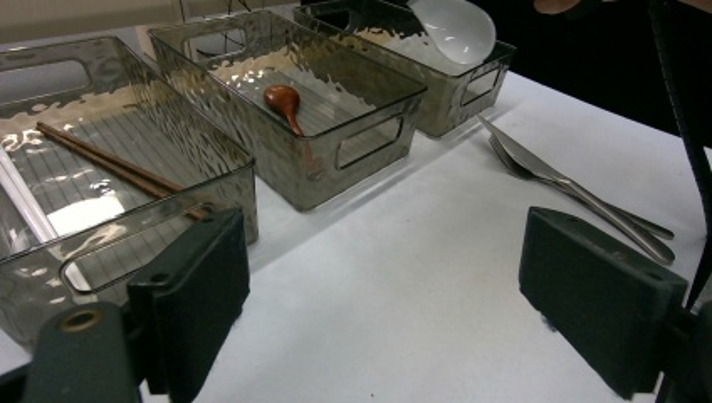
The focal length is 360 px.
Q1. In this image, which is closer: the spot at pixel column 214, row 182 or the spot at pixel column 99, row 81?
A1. The spot at pixel column 214, row 182

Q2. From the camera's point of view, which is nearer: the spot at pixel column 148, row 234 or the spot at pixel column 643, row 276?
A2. The spot at pixel column 643, row 276

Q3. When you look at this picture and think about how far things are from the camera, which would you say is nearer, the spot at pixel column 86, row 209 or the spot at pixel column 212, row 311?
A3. The spot at pixel column 212, row 311

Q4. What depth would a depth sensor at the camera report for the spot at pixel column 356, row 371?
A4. Around 21.9 centimetres

